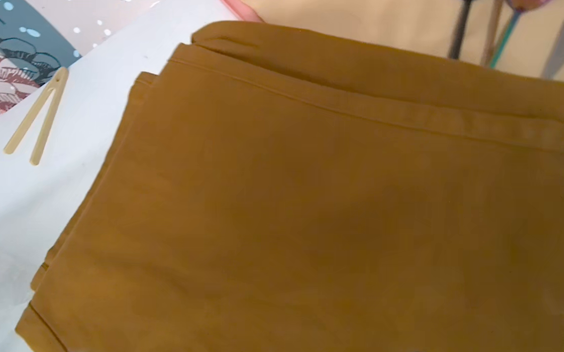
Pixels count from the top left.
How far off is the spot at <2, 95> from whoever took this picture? 490 millimetres
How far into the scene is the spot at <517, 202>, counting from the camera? 177 millimetres
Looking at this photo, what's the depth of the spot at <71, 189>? 388 millimetres
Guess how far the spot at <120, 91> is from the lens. 419 millimetres
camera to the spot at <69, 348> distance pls 195 millimetres
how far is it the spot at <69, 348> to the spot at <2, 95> 487 millimetres
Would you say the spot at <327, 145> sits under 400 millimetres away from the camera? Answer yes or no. yes
